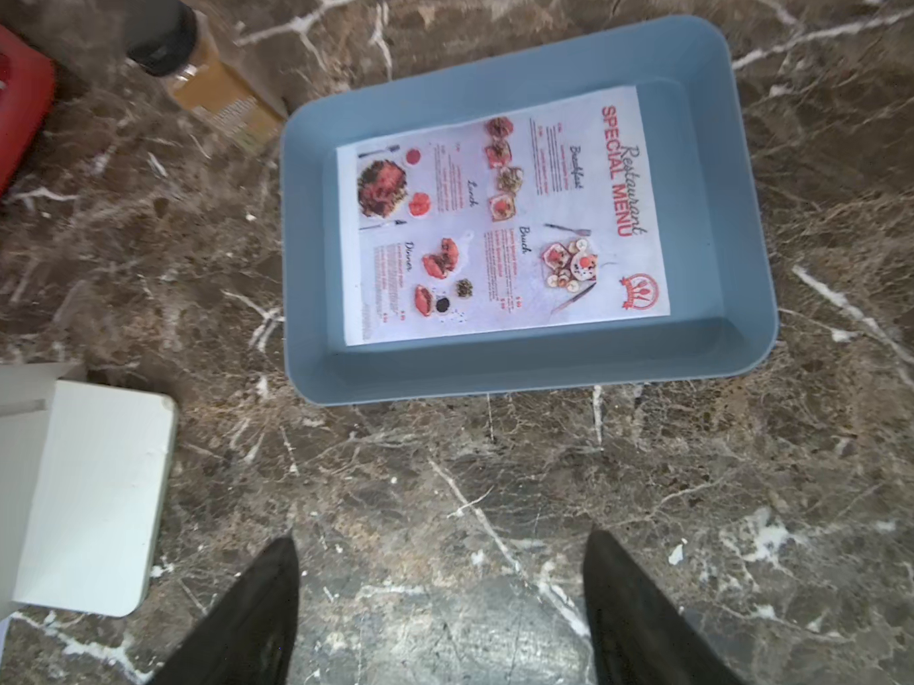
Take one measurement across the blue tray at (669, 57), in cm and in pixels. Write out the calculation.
True size ≈ 27.3 cm
Opposite edges: (283, 226), (755, 192)
Size in pixels = √((755 - 283)² + (226 - 192)²) = 473 px
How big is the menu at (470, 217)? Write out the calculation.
True size ≈ 20.8 cm
Opposite edges: (341, 230), (654, 200)
Size in pixels = √((654 - 341)² + (230 - 200)²) = 314 px
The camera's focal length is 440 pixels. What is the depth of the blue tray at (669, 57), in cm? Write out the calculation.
Depth = focal length × true size / size in pixels = 440 × 27.3 / 473 = 25.4 cm
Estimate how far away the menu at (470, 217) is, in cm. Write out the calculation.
Depth = focal length × true size / size in pixels = 440 × 20.8 / 314 = 29.1 cm
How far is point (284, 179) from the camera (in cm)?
29.1
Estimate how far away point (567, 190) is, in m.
0.286
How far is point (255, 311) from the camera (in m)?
0.332
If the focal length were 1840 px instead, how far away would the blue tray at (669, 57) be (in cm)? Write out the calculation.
Depth = focal length × true size / size in pixels = 1840 × 27.3 / 473 = 106.2 cm
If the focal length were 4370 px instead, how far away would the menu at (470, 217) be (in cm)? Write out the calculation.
Depth = focal length × true size / size in pixels = 4370 × 20.8 / 314 = 289.5 cm
